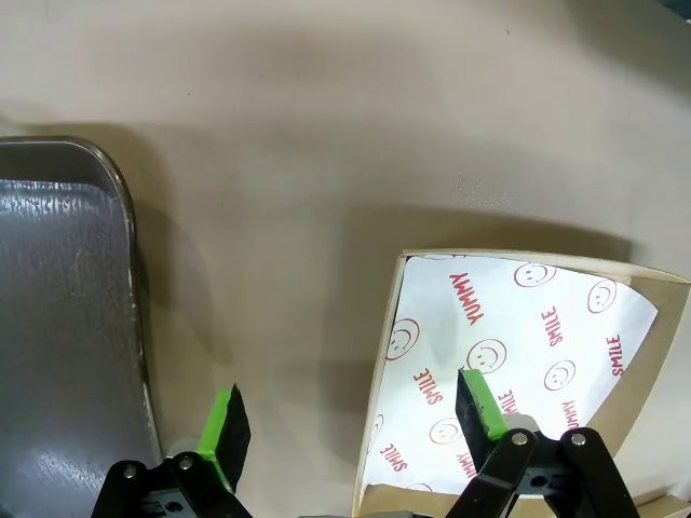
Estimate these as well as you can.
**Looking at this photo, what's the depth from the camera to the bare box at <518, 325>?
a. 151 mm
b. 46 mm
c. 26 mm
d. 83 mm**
a

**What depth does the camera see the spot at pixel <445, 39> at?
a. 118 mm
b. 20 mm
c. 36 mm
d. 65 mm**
a

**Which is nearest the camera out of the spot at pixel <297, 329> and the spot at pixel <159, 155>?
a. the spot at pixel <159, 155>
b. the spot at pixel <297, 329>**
a

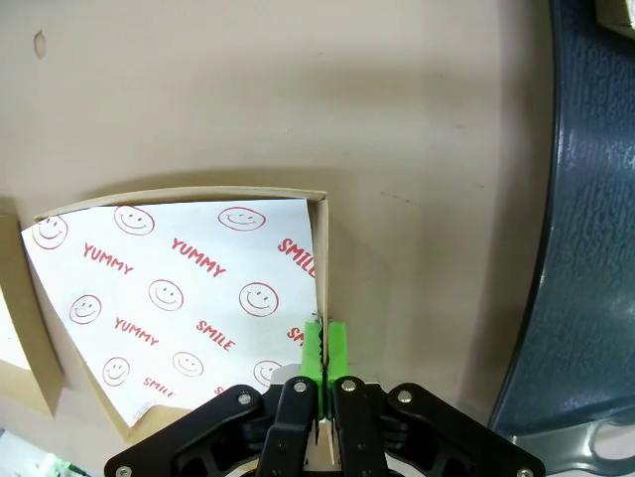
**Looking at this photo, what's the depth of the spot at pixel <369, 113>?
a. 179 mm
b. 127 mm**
b

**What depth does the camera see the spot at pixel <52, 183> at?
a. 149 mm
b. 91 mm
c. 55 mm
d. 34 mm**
a

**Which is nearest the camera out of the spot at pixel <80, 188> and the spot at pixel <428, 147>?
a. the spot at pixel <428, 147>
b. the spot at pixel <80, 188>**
a

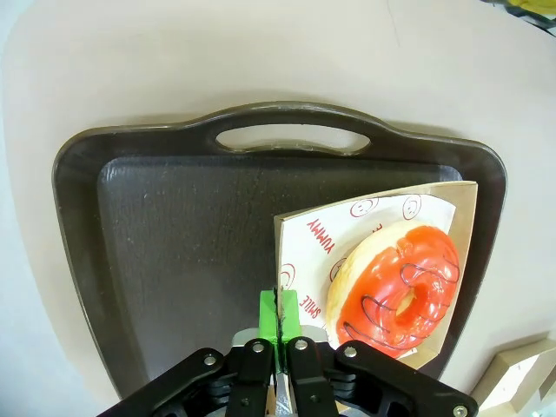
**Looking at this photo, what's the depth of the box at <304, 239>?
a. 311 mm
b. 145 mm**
b

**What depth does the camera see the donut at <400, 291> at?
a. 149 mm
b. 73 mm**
a

